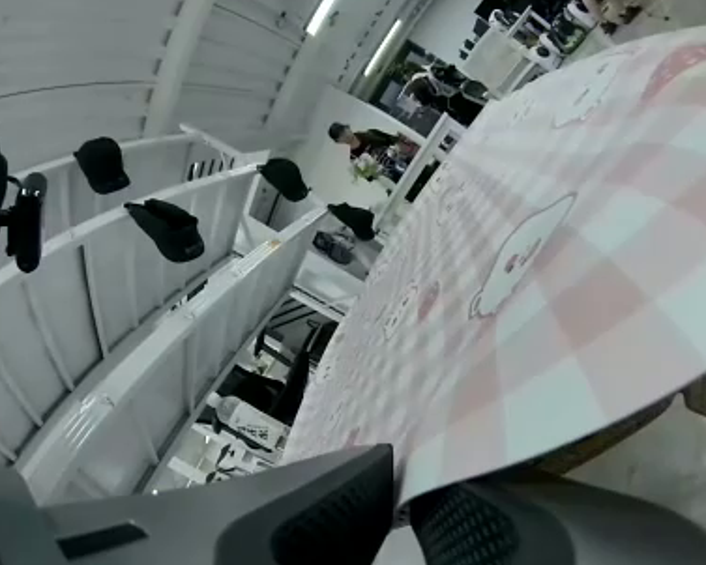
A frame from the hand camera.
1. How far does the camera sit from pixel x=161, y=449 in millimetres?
782 millimetres.
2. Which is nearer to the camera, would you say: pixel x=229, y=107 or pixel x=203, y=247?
Pixel x=203, y=247.
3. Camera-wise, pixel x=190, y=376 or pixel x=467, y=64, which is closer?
Pixel x=190, y=376.
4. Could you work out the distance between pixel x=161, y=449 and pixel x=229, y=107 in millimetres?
3371 millimetres.
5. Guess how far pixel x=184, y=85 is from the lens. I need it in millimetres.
2107 millimetres.
